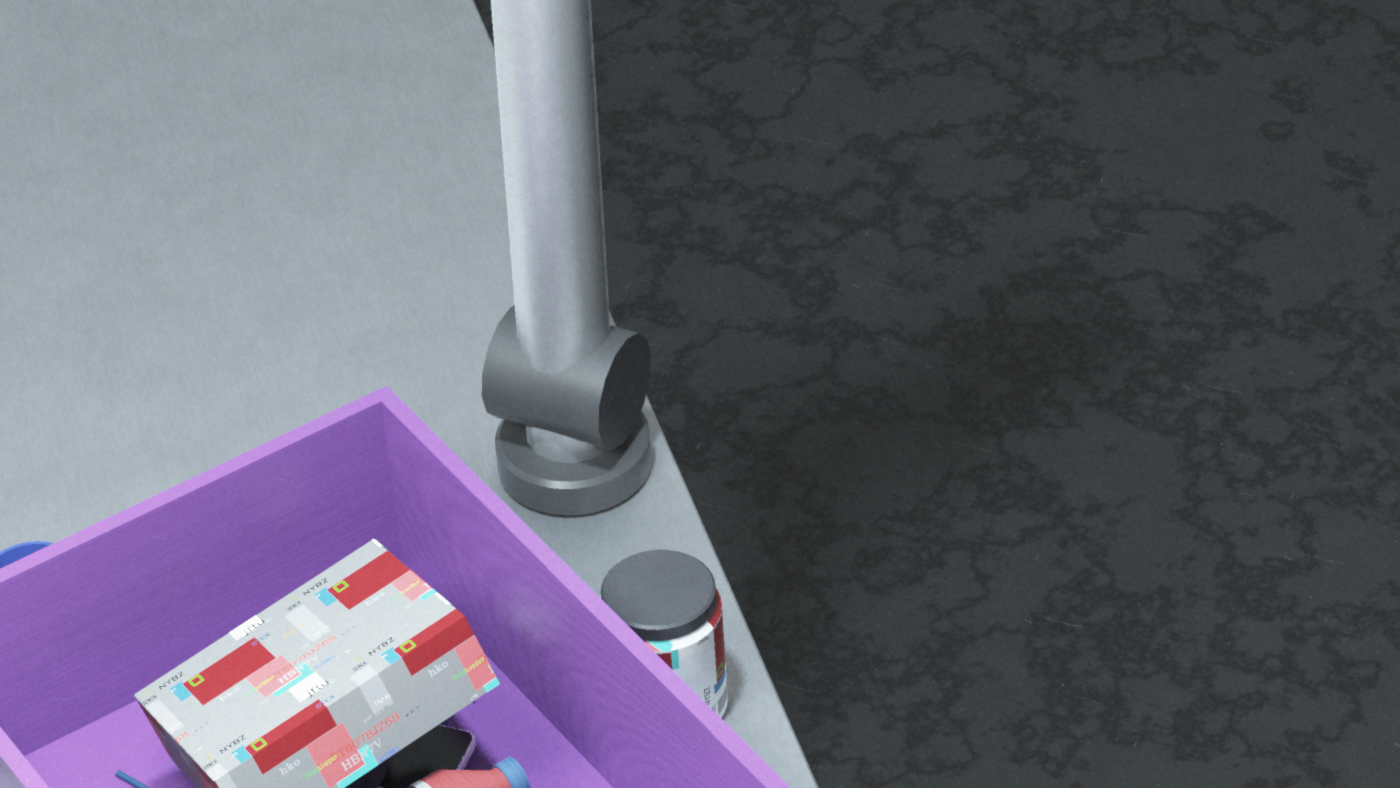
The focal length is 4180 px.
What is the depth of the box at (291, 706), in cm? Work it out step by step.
Physical size ≈ 21.3 cm
Edges: (186, 775), (449, 604)
Apparent size = √((449 − 186)² + (775 − 604)²) = 314 px
Depth = focal length × physical size / apparent size = 4180 × 21.3 / 314 = 283.5 cm
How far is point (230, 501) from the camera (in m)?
2.99
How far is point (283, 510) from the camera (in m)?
3.02
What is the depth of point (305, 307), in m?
3.37
